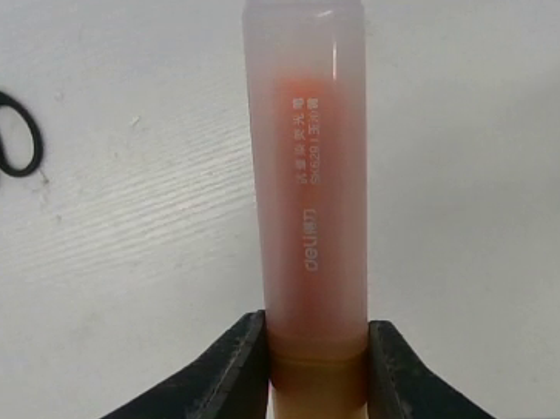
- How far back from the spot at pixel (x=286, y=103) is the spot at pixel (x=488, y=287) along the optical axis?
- 9.4 inches
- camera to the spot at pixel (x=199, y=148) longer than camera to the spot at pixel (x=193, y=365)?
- yep
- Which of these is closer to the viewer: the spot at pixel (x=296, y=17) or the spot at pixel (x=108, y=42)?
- the spot at pixel (x=296, y=17)
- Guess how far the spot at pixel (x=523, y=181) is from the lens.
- 14.1 inches
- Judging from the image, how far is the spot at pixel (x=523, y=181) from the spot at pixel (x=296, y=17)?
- 11.1 inches
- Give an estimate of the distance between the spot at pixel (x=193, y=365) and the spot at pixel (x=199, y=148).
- 10.1 inches
